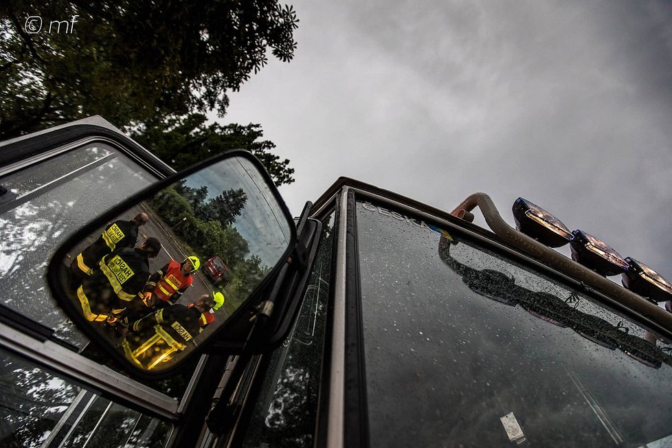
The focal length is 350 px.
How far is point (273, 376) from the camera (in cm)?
68.6
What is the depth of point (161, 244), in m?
0.67
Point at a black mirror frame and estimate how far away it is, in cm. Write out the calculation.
Location: (123, 207)
Endpoints: (71, 319), (277, 193)
Span in the image = √((277 − 71)² + (319 − 193)²) = 241 px
Real span ≈ 32.8 cm
Distance = focal length × real span ÷ span in the image = 350 × 32.8 ÷ 241 = 47.6 cm
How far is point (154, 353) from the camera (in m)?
0.51
